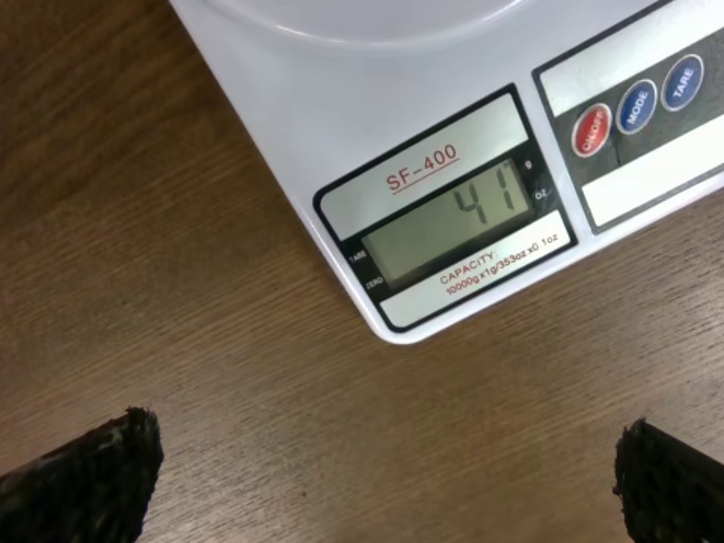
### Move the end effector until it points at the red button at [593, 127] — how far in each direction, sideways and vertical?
Right 5.9 cm; up 4.7 cm.

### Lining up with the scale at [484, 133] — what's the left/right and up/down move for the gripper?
Right 2.6 cm; up 4.5 cm.

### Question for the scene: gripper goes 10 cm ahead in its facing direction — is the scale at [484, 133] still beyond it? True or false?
False.

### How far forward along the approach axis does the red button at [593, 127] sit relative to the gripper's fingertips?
8.0 cm.

